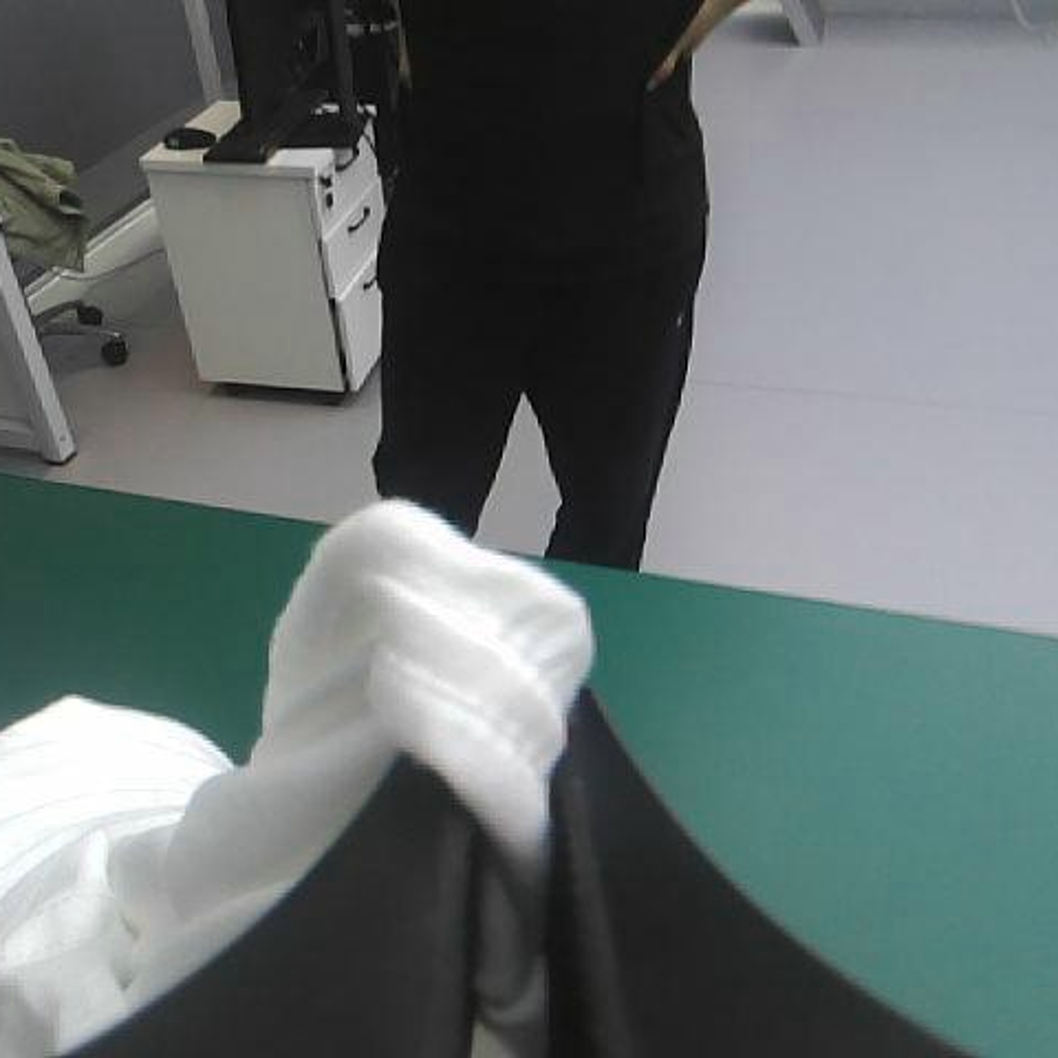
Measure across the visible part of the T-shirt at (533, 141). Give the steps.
Actual size ~ 31.1 cm
Edges: (402, 141), (702, 141)
Size in pixels = 702 - 402 = 300 px
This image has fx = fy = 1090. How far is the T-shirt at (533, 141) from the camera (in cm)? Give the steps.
Distance from the camera = focal length * actual size / size in pixels = 1090 * 31.1 / 300 = 113.0 cm
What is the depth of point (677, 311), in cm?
123.1
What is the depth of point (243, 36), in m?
2.271
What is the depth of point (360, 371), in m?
2.685
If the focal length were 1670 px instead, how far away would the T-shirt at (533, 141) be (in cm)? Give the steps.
Distance from the camera = focal length * actual size / size in pixels = 1670 * 31.1 / 300 = 173.1 cm
